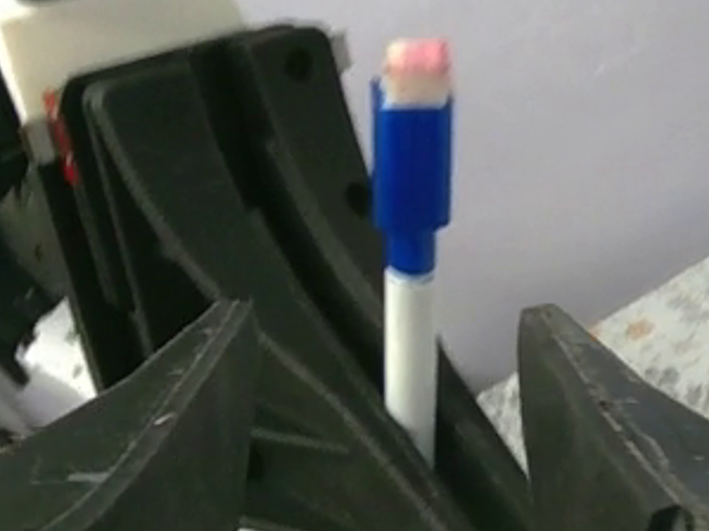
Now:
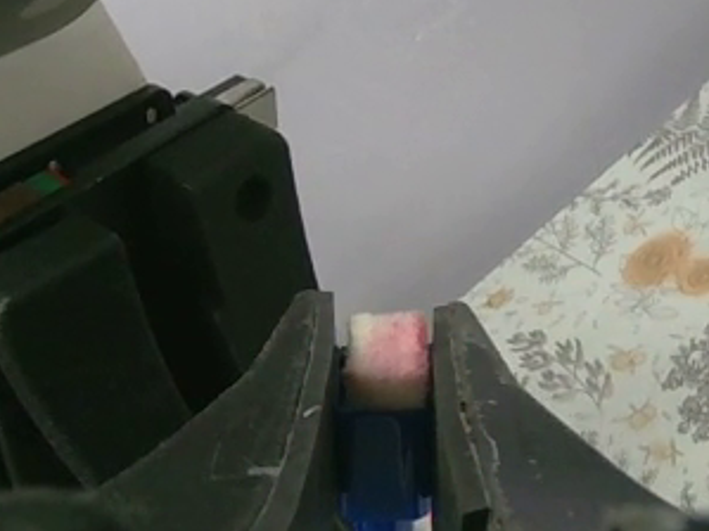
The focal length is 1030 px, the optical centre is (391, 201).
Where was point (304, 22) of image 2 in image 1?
[494, 40]
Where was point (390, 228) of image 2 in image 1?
[544, 243]
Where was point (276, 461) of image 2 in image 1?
on the gripper
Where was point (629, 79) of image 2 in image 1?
out of view
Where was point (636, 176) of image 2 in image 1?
out of view
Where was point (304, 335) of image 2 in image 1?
on the gripper
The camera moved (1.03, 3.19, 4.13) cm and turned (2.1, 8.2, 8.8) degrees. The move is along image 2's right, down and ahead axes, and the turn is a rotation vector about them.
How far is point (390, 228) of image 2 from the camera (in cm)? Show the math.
Match in image 1: (544, 243)
Lens distortion: small
Without the rotation = (544, 243) rotated by (-2.1, -8.2, -8.8) degrees = (404, 268)
Parallax in y = 268 - 228 = 40 px
Pixels from centre = 268 - 201 = 67 px
Depth = (focal length · move down - pixels from centre · move ahead) / parallax = (1030 · 3.19 - 67 · 4.13) / 40 = (3285.7 - 276.71) / 40 = 3008.99 / 40 = 75.2 cm
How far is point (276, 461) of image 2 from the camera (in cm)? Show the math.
Match in image 1: it moves with the camera, so can't triangulate
Depth by eye ≈ 8.8 cm
